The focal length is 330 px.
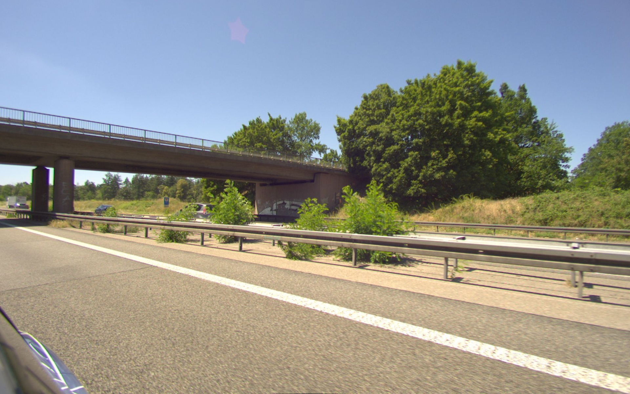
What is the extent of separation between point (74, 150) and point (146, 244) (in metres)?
18.1

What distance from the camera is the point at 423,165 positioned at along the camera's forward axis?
115 ft

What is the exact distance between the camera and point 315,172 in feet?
135

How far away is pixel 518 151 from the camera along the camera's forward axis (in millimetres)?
39834

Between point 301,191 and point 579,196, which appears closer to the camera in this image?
point 579,196

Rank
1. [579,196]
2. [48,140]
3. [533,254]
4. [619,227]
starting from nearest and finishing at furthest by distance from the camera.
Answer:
[533,254] < [619,227] < [48,140] < [579,196]

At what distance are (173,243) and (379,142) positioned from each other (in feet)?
91.5

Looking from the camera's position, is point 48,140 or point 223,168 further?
point 223,168

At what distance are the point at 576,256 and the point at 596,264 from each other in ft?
0.82

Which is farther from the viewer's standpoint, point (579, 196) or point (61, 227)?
point (579, 196)

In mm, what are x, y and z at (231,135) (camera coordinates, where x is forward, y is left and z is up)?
(61292, 14714, 11016)

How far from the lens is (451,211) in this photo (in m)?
28.7

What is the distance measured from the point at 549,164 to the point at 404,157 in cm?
2050

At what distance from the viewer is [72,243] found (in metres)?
12.1

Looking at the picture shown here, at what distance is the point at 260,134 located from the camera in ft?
171

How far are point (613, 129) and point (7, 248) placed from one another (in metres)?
84.1

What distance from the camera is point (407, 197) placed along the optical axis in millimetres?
34431

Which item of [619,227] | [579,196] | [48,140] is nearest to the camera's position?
[619,227]

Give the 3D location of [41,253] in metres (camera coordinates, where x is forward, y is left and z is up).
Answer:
(9.69, 7.94, -1.66)

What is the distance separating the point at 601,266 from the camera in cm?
459

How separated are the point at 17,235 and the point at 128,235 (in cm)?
557

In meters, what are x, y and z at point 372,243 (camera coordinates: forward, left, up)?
(6.81, -1.31, -0.96)

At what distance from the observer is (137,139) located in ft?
88.2
